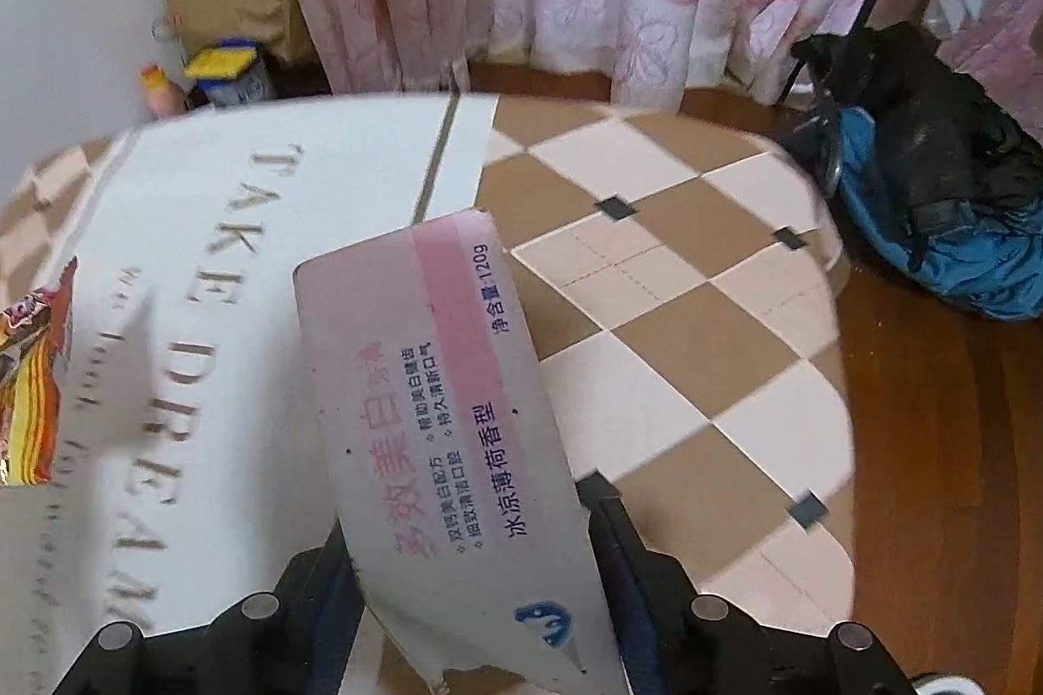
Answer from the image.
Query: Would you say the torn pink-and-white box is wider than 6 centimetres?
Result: no
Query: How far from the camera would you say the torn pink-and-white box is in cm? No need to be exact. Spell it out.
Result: ten centimetres
